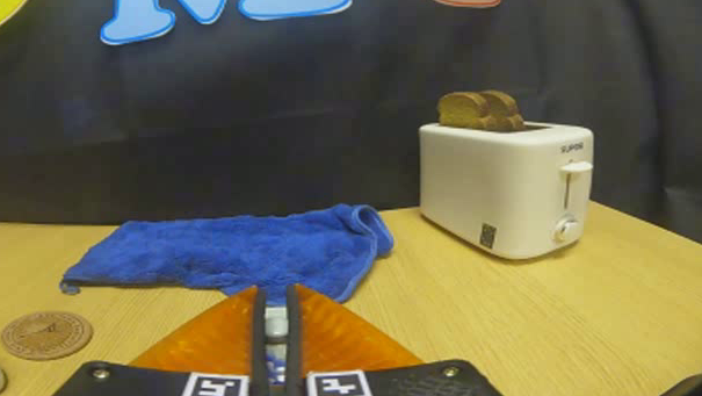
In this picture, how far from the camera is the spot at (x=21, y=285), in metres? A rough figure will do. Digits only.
0.32
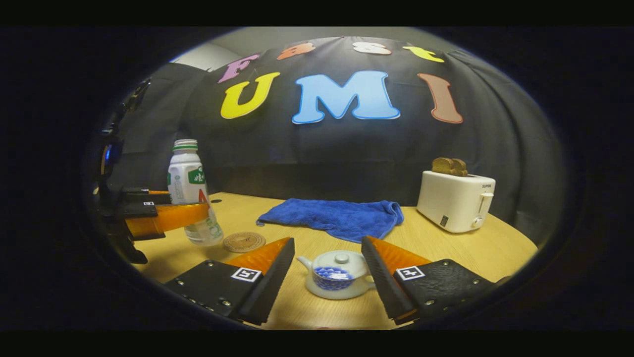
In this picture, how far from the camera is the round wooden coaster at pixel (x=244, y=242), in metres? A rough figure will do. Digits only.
0.30
